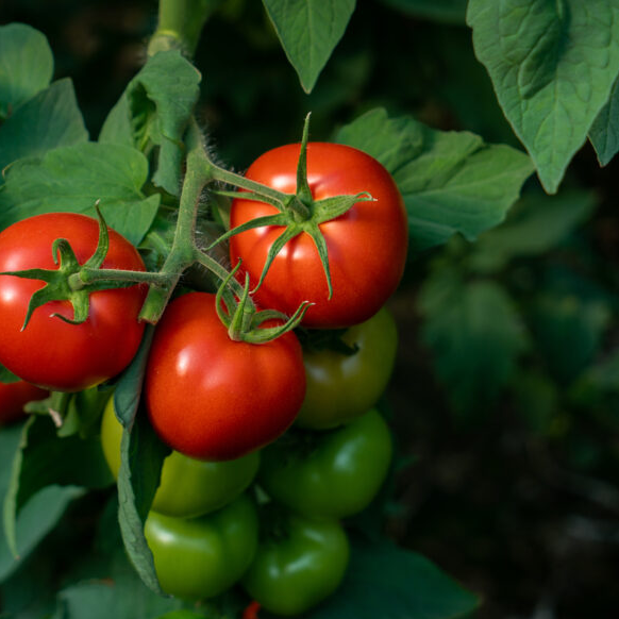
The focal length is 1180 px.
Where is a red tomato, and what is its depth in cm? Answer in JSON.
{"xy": [345, 236], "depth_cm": 42.7}
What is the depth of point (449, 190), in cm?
50.2
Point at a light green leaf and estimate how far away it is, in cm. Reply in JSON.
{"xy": [440, 174], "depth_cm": 50.2}
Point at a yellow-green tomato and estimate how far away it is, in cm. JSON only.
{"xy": [185, 475], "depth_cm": 47.7}
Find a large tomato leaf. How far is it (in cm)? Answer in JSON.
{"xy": [54, 195], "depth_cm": 45.9}
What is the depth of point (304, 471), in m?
0.524
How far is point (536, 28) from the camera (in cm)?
41.3
